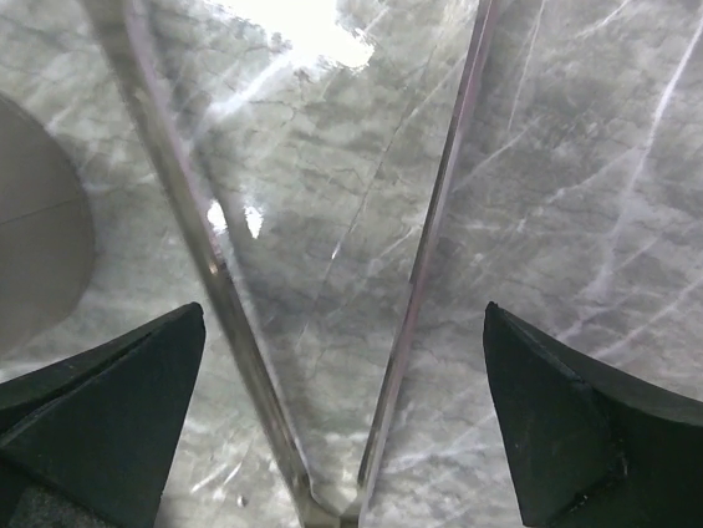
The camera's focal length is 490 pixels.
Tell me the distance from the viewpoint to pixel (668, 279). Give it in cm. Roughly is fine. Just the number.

17

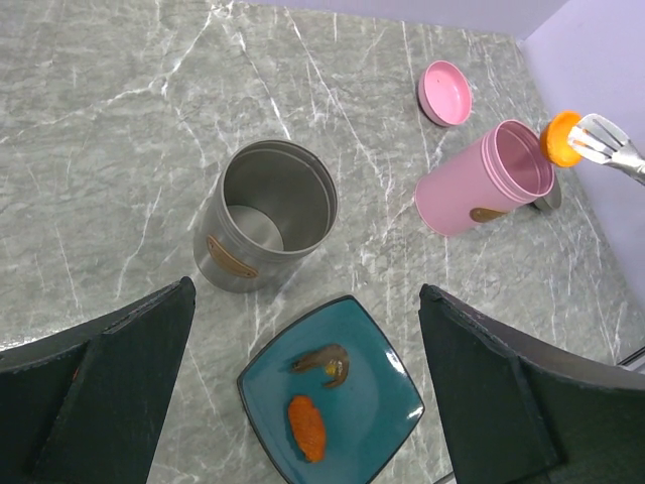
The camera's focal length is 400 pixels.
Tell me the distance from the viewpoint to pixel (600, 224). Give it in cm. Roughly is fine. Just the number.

84

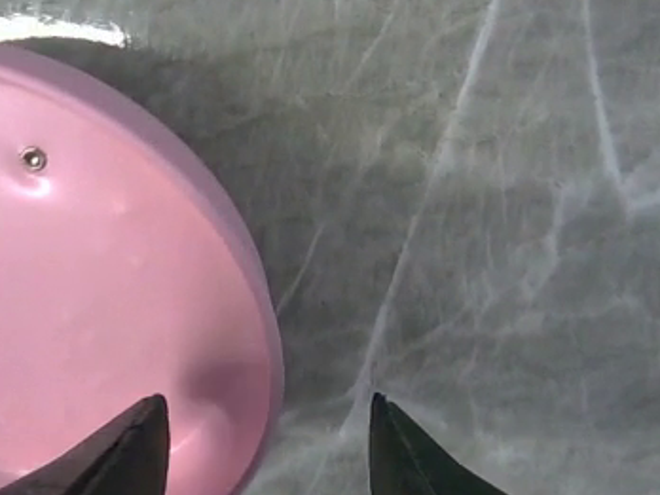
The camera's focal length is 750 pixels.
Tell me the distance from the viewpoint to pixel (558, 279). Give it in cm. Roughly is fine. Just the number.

16

